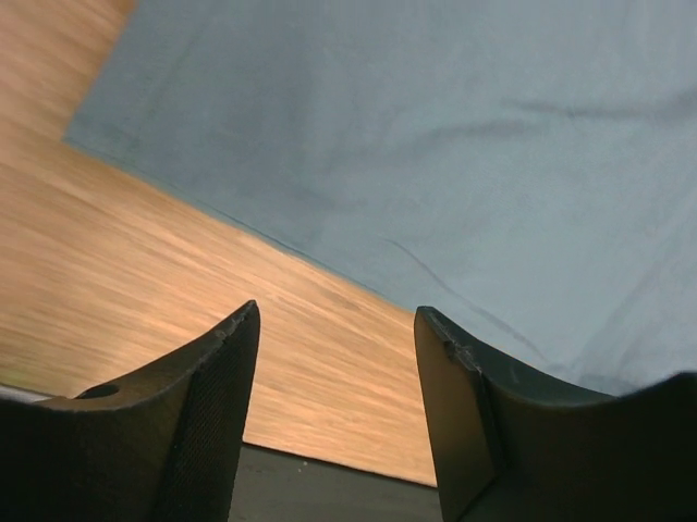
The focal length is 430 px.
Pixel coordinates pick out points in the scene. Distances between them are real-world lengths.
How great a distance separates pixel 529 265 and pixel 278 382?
0.626 feet

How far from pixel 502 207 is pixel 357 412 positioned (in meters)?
0.17

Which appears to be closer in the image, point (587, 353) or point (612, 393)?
point (587, 353)

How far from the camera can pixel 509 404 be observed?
69 mm

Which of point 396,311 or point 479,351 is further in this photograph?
point 396,311

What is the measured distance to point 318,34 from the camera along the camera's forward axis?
0.609 ft

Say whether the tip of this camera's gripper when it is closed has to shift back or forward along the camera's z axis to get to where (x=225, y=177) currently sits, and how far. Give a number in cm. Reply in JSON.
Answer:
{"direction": "forward", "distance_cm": 4.8}

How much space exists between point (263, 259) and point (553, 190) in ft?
0.64

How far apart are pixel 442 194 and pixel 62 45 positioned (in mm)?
188

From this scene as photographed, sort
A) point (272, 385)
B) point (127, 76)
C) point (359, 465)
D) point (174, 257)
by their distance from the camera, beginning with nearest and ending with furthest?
point (127, 76) < point (174, 257) < point (272, 385) < point (359, 465)

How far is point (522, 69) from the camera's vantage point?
23.2 centimetres

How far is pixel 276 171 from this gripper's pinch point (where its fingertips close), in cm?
8.9

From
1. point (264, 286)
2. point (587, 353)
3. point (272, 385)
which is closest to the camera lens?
point (264, 286)

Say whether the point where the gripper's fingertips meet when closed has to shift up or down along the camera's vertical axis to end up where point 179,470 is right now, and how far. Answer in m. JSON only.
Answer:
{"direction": "down", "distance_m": 0.019}

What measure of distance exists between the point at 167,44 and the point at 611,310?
0.39 m

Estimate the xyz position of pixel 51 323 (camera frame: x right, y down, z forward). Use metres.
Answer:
(-0.138, 0.028, 0.196)

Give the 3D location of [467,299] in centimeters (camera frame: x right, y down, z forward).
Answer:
(8.1, 2.5, 29.4)

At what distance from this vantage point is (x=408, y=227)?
0.25 metres

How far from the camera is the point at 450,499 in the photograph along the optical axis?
105mm

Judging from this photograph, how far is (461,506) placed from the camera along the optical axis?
0.313ft

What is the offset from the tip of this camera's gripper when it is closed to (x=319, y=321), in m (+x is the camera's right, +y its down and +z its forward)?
(-0.014, 0.016, 0.105)

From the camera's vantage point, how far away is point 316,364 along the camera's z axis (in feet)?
0.88

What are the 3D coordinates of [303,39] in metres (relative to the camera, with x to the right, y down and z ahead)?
(-0.020, -0.097, 0.184)

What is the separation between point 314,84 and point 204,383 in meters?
0.15

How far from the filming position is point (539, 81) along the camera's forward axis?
0.24m

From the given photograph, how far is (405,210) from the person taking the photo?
24.3cm

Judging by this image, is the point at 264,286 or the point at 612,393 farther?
the point at 612,393
